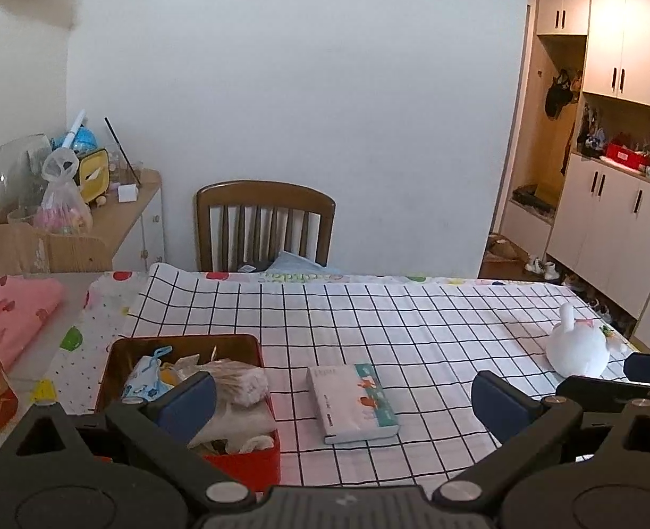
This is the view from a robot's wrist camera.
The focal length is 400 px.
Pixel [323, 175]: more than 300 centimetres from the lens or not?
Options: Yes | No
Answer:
No
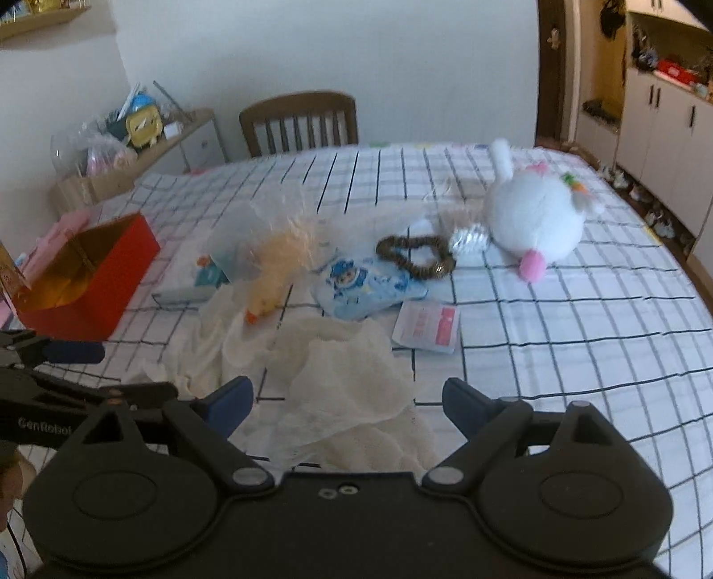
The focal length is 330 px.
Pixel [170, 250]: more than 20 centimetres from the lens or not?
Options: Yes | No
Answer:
Yes
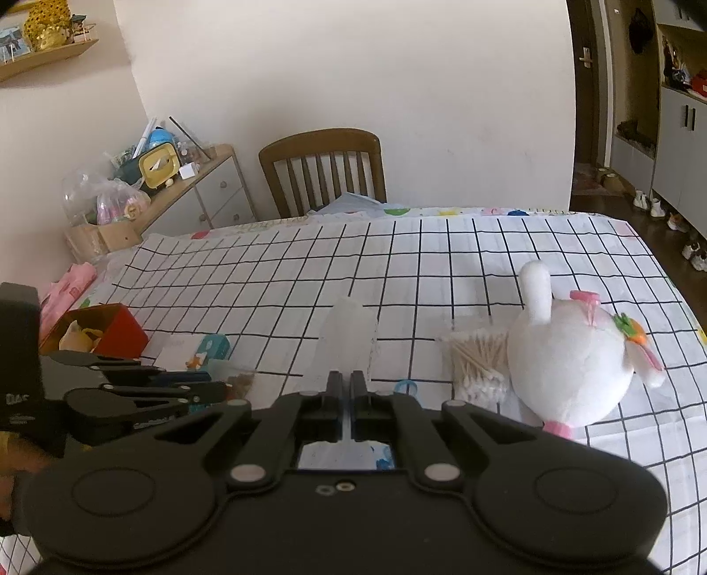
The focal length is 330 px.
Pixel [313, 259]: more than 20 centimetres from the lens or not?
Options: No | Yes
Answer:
Yes
